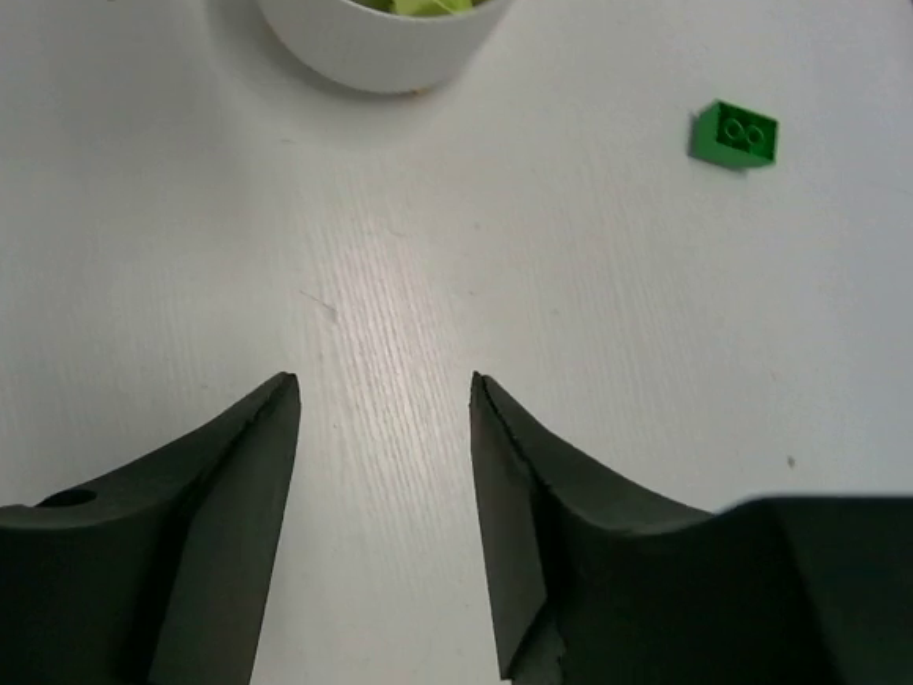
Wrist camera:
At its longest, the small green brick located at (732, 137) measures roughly 5.5 cm.
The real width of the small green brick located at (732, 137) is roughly 3.8 cm.
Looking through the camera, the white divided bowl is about 30.1 cm away.
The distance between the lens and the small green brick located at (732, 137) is 39.5 cm.
